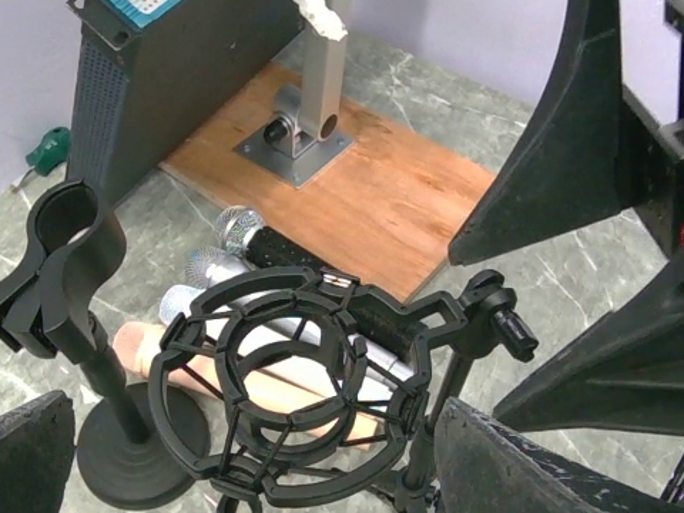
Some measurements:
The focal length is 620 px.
sideways move to the black microphone at pixel (x=252, y=241)	2.2 cm left
sideways move to the clip stand at pixel (x=30, y=308)	12.1 cm left
